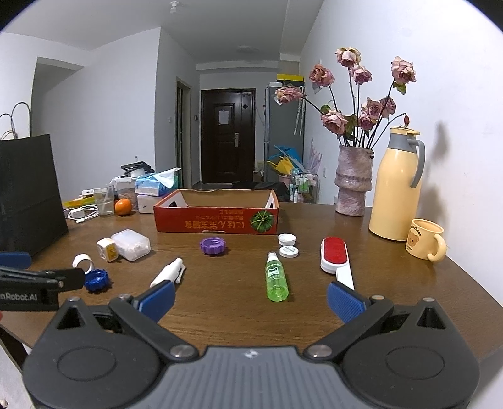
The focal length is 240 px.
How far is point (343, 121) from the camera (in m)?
0.57
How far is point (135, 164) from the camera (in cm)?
77.2
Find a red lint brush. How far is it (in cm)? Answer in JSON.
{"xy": [336, 260], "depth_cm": 42.2}
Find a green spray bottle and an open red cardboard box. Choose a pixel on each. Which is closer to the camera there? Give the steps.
Green spray bottle: at (276, 280), depth ≈ 35.6 cm
Open red cardboard box: at (217, 222), depth ≈ 59.0 cm
Depths: 35.6 < 59.0
Closer: green spray bottle
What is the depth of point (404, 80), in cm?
44.9
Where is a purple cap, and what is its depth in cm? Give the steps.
Position in the image: (214, 245)
Edges: (200, 247), (225, 245)
Size in the image = √((225 − 200)² + (247 − 245)²) = 25 px
Physical size ≈ 5.4 cm
Depth = focal length × physical size / size in the image = 240 × 5.4 / 25 = 51.8 cm
